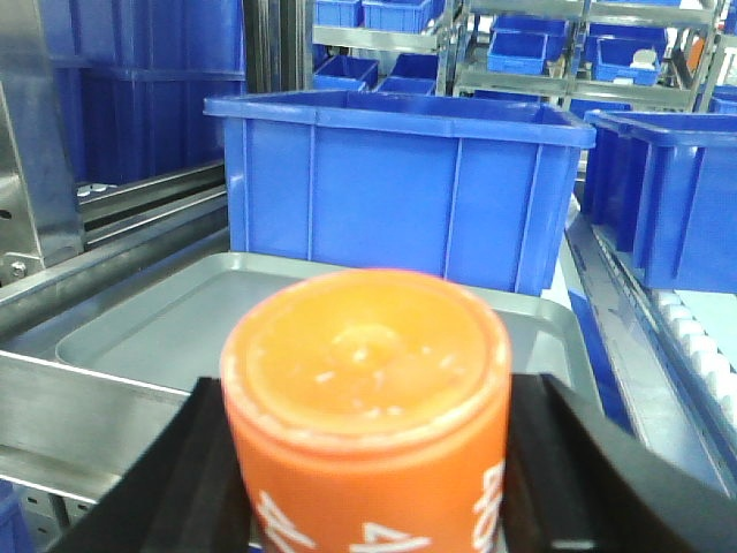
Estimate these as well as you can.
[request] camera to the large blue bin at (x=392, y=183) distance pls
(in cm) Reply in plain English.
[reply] The distance from the camera to the large blue bin at (x=392, y=183) is 53.1cm.
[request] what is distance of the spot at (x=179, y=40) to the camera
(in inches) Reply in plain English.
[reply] Measured from the camera, the spot at (x=179, y=40) is 35.3in away.
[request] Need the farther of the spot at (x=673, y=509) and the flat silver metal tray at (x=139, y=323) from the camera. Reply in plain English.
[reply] Of the spot at (x=673, y=509) and the flat silver metal tray at (x=139, y=323), the one sitting further away is the flat silver metal tray at (x=139, y=323).
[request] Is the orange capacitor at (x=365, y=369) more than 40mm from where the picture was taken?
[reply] Yes.
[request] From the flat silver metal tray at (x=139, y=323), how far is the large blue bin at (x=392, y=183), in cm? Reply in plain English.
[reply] Measured in 3D, the distance from the flat silver metal tray at (x=139, y=323) to the large blue bin at (x=392, y=183) is 24.9cm.
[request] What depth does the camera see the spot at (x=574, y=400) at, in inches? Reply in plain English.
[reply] The camera is separated from the spot at (x=574, y=400) by 4.0in.
